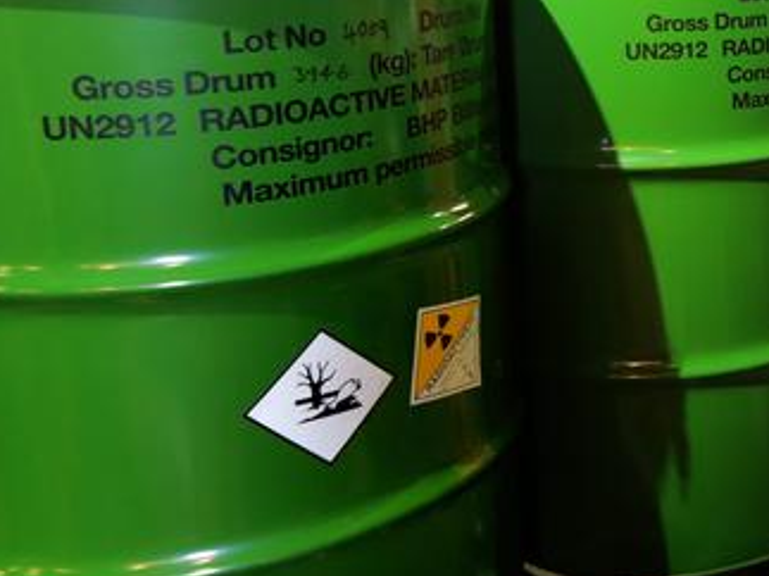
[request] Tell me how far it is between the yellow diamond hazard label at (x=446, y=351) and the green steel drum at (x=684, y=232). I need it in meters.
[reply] Best guess: 0.374 m.
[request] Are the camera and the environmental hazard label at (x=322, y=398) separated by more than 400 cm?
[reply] no
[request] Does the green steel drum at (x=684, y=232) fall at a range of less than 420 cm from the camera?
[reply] yes
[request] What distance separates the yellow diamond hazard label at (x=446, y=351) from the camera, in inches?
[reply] It's 87.7 in away.
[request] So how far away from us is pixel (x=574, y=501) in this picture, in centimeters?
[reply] 257.8 cm or so.
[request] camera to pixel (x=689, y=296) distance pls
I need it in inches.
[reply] I'd estimate 98.2 in.
